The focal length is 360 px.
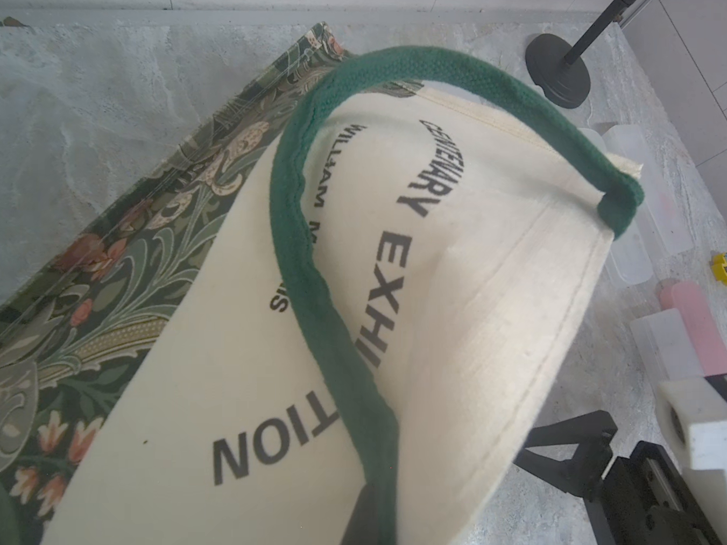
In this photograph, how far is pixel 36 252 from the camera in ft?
0.886

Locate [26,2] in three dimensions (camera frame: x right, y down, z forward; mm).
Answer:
(-271, -206, 334)

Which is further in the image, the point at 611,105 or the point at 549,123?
the point at 611,105

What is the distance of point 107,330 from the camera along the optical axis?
169mm

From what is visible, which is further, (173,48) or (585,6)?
(585,6)

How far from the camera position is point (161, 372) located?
0.134m

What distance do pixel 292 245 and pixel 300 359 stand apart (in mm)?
36

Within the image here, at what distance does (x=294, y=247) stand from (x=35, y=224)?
9.82 inches

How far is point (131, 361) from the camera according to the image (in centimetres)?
15.0

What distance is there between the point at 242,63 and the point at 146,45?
7.7 cm

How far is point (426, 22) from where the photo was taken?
46.0 centimetres

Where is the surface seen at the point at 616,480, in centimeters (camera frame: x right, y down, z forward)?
(16.7, 12.8, 21.6)

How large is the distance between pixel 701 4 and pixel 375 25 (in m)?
0.589

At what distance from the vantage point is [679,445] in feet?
0.550

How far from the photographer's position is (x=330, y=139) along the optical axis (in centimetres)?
15.5

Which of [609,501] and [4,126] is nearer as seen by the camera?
[609,501]

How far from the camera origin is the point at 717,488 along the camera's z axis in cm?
15.5

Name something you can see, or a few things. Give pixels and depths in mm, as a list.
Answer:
- green handle [297, 243]: 128 mm
